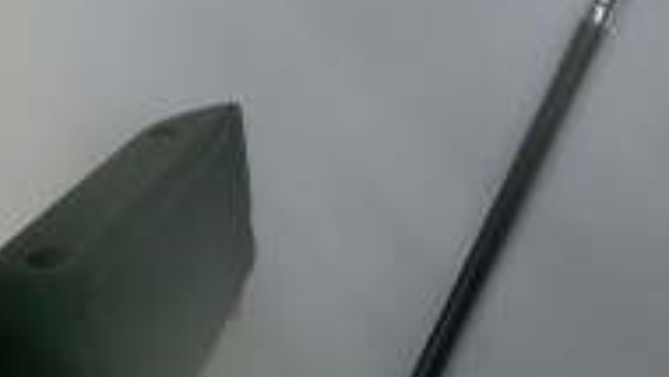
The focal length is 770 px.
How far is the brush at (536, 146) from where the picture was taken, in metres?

0.161 meters

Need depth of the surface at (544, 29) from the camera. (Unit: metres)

0.160 meters

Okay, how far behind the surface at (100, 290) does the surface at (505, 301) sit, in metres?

0.101 meters

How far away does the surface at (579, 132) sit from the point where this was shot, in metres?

0.159 meters

